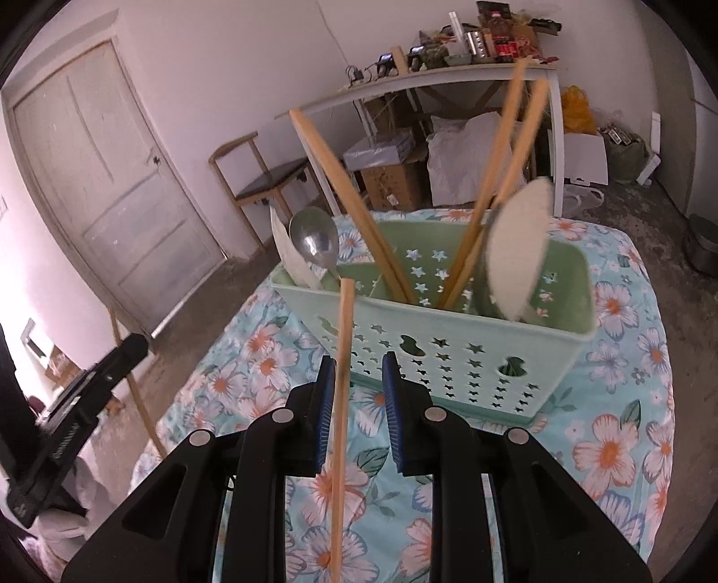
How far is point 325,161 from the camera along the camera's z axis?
144 millimetres

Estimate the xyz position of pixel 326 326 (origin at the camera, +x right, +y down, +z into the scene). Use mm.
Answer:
(-18, 19, 177)

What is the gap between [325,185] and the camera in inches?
52.91

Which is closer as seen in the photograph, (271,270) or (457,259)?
(457,259)

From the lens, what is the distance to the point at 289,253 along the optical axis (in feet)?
0.524

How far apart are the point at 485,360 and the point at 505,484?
0.083 meters

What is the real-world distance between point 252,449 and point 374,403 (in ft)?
0.613

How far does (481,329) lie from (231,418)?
0.877 ft

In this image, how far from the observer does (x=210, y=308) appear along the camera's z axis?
1.423 m

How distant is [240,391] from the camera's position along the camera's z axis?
0.899 ft

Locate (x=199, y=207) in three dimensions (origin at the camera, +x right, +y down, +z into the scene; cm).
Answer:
(-97.6, -56.0, 147.3)

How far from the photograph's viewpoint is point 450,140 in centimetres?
111.8

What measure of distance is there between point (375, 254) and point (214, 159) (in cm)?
152.6

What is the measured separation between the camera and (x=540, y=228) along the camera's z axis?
75mm

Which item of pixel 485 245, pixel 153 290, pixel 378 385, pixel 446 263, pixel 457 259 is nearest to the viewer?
pixel 485 245

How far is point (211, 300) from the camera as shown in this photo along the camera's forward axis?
1.486m

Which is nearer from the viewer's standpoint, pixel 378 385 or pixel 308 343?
pixel 378 385

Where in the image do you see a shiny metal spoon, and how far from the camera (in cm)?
(313, 237), 17.9 cm

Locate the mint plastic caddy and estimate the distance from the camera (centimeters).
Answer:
[448, 350], 13.6 centimeters
